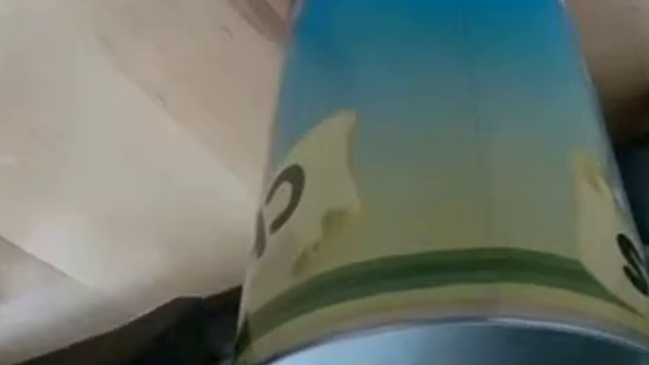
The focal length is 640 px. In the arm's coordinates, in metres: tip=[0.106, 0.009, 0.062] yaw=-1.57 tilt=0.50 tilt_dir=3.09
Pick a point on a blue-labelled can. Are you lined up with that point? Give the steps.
Blue-labelled can: at (434, 148)
Where the gripper would land: (435, 320)
Gap right in the image ≈ -0.003 m
Gap up in the image ≈ 0.030 m
Image right, in the arm's axes = (cos(yaw), sin(yaw)) = (cos(-1.57), sin(-1.57)) = (0.001, -1.000)
Image up, in the arm's axes = (-sin(yaw), cos(yaw)) = (1.000, 0.001)
Move = gap right × image right + gap up × image up = -0.003 × (0.001, -1.000) + 0.030 × (1.000, 0.001) = (0.030, 0.003) m
Target = tip + move = (0.106, 0.009) + (0.030, 0.003) = (0.136, 0.012) m
Distance to move = √(0.030² + 0.003²) = 0.030 m
Lined up (within 0.02 m)? 0.030 ≥ 0.02, so no
